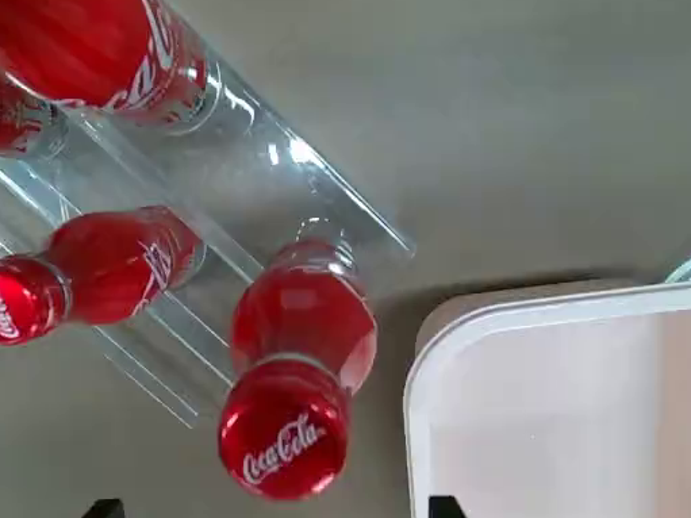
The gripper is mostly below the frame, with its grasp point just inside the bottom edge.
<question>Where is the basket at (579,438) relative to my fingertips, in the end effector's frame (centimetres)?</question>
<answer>Move the gripper 24.2 centimetres right, 8.5 centimetres down and 29.1 centimetres forward.</answer>
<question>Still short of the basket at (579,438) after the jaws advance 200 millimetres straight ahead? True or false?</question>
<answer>true</answer>
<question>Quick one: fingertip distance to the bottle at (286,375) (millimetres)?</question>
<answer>approx 58 millimetres</answer>
